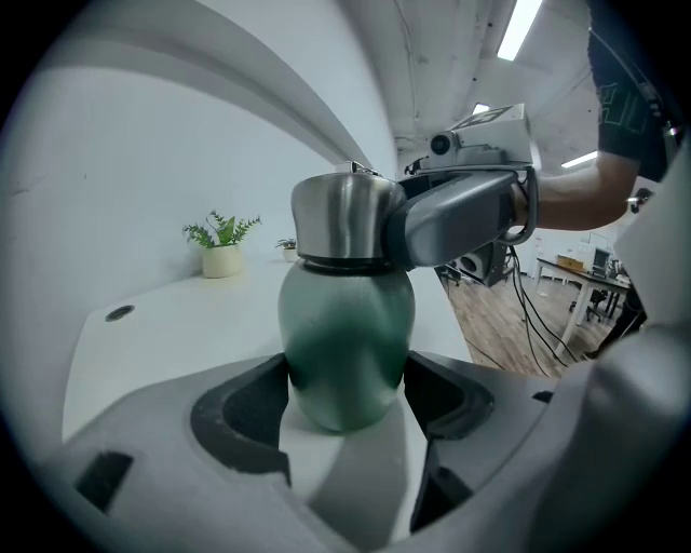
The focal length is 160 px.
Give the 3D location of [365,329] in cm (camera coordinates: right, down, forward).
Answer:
(0.8, 2.0, 5.9)

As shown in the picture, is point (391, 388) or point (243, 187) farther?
point (243, 187)

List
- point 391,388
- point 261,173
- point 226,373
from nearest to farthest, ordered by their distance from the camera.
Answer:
point 226,373 < point 391,388 < point 261,173

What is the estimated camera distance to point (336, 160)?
3.401ft

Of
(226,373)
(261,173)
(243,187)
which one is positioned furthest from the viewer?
(261,173)

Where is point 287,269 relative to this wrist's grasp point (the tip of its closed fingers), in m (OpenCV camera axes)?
(-0.170, -0.070, 0.336)

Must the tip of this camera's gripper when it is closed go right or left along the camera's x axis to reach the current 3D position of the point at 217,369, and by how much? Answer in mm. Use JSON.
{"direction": "left", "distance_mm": 62}

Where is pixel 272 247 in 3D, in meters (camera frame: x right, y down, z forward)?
(-0.311, -0.119, 0.660)

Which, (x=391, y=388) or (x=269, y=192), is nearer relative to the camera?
(x=391, y=388)

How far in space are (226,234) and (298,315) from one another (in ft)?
1.55

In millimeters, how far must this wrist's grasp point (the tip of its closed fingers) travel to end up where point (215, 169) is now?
601

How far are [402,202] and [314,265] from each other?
4.4 cm

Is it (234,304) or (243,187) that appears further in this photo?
(243,187)

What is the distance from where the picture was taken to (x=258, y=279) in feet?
1.19

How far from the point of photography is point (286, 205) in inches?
27.24

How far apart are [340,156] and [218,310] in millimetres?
1304

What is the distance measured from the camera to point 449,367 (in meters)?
0.06

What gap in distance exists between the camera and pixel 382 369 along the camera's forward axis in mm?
65

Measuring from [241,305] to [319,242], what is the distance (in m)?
0.25

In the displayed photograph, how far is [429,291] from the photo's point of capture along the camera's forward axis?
31.1 centimetres

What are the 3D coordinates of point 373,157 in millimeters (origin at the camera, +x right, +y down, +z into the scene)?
(267, -1135, 1349)

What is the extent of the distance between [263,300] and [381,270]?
0.824ft

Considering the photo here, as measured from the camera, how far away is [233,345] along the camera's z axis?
153mm

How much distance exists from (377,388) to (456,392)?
35 mm

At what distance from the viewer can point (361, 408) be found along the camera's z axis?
0.07 m

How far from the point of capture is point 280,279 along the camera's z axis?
36.6 cm

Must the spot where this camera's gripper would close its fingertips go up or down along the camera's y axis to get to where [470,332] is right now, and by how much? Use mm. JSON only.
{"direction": "down", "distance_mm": 541}
